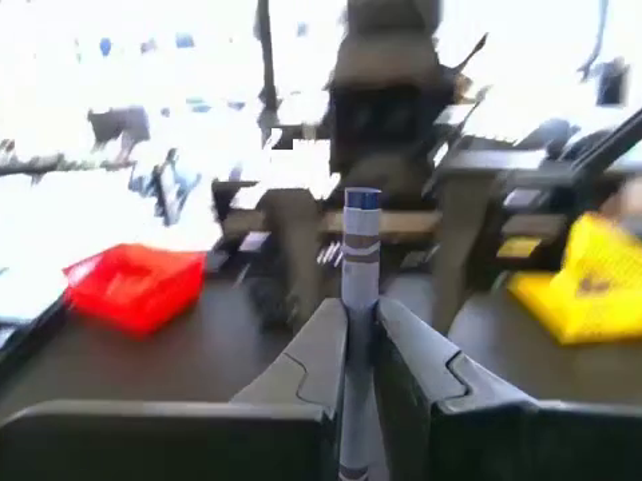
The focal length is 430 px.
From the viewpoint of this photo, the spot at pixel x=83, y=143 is 80.5 in away.
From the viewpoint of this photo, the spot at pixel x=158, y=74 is 115.7 in away.
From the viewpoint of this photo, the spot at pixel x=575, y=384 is 14.1 in away.
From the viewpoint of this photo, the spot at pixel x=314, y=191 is 8.1 in away.
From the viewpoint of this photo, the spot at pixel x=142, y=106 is 79.6 in away.
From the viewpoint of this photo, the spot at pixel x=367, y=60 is 8.2 in away.
